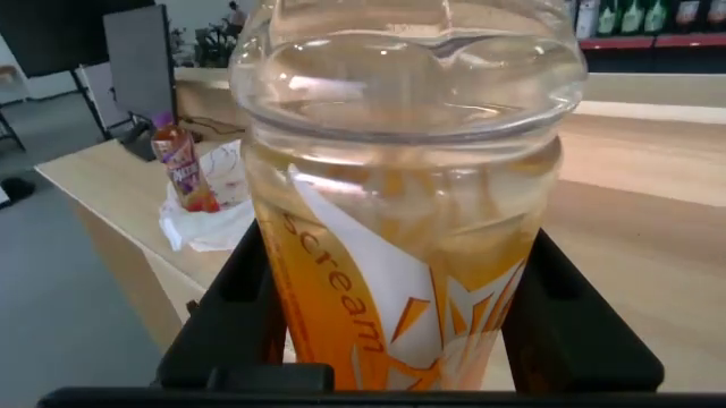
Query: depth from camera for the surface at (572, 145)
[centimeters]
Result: 58.9 centimeters
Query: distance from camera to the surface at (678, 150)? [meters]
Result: 0.502 meters
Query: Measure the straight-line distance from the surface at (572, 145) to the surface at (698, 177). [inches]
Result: 6.4 inches
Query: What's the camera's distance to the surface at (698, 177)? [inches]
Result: 19.9 inches
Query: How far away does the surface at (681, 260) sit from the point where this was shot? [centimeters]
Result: 44.3 centimeters
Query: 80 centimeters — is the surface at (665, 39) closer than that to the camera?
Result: no
